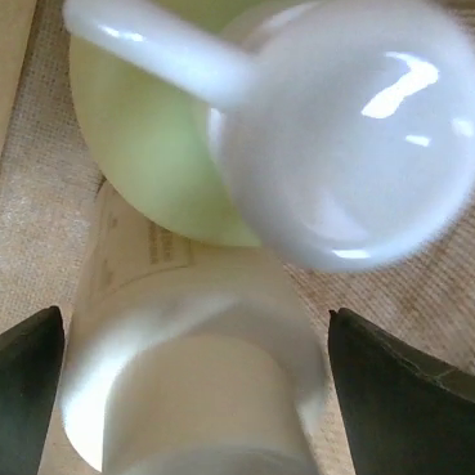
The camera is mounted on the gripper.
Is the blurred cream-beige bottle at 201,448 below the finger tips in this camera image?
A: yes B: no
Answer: A
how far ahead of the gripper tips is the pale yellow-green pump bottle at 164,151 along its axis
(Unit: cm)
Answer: 0.5 cm
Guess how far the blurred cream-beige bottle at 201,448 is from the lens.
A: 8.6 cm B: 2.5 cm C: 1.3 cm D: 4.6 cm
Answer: A
